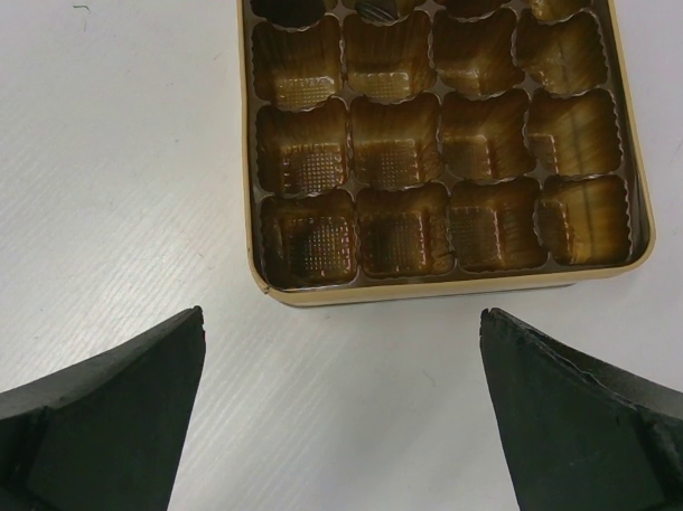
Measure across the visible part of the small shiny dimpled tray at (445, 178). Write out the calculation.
Physical span ≈ 18.2 cm
Edge pixels: (245, 150), (635, 137)
Apparent span = √((635 − 245)² + (150 − 137)²) = 390 px
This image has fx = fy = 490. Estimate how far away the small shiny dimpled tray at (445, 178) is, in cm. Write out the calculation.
Distance from the camera = focal length × physical span ÷ apparent span = 490 × 18.2 ÷ 390 = 22.9 cm
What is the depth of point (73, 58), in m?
0.28
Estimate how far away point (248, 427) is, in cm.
25.2
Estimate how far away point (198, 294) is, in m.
0.26
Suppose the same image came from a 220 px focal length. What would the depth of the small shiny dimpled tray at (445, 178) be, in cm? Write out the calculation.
Distance from the camera = focal length × physical span ÷ apparent span = 220 × 18.2 ÷ 390 = 10.3 cm
